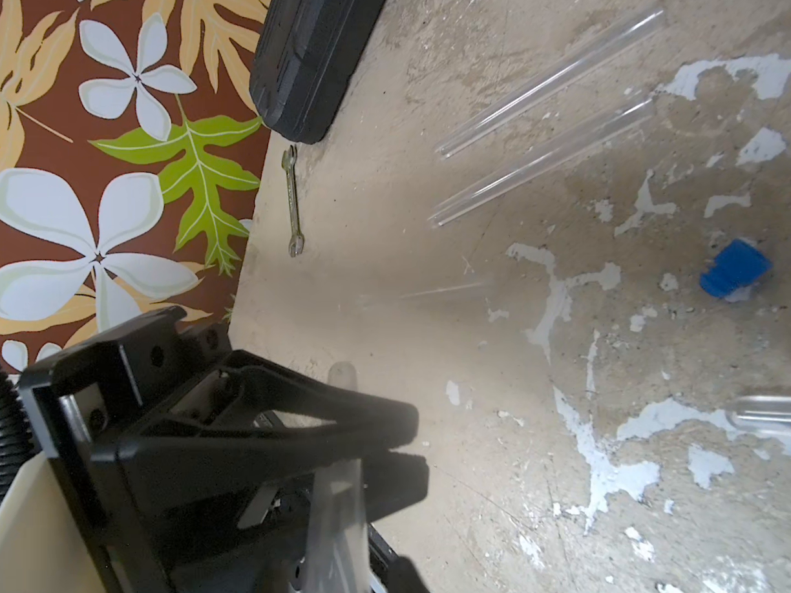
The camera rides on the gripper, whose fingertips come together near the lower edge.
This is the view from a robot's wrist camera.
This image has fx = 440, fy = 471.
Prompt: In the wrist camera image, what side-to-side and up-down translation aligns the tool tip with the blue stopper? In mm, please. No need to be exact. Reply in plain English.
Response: You point straight at the blue stopper after moving 163 millimetres right and 33 millimetres up.

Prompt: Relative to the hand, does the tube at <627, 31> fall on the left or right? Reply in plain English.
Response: In the photo, the tube at <627, 31> is found to the right of the gripper.

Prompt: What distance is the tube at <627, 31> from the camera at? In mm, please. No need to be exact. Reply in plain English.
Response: The estimated depth of the tube at <627, 31> from the camera is 235 millimetres.

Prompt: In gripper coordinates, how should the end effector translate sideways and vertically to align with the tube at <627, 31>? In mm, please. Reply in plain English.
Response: Aligning the claw with the tube at <627, 31> in the gripper frame takes 157 millimetres right and 120 millimetres up.

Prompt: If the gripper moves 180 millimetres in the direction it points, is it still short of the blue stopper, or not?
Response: No.

